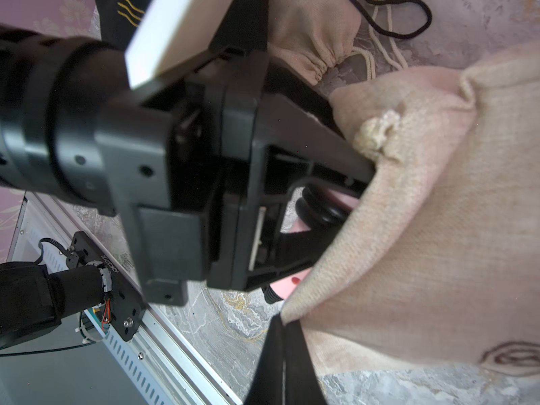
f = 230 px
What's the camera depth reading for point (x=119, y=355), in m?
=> Depth: 0.392 meters.
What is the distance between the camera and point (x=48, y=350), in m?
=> It's roughly 0.470 meters from the lens.
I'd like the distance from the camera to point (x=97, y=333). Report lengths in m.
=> 0.411 meters, roughly.
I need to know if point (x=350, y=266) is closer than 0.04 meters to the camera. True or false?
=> False
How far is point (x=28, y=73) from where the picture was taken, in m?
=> Somewhere near 0.074 meters.
